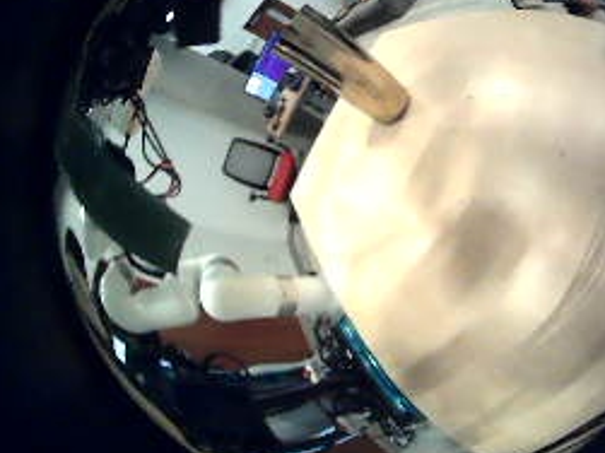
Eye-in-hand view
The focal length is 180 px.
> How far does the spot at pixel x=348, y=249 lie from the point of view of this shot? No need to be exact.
~39 cm.
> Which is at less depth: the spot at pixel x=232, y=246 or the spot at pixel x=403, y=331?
The spot at pixel x=403, y=331.
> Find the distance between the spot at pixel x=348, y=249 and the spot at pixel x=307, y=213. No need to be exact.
~24 cm.
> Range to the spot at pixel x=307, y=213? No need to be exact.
~59 cm.
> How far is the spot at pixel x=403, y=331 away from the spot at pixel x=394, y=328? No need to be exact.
~2 cm.
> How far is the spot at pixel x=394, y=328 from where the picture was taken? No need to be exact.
~26 cm.
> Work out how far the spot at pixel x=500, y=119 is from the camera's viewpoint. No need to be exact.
~11 cm.
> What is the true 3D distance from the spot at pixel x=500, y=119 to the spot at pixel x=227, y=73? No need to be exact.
~269 cm.
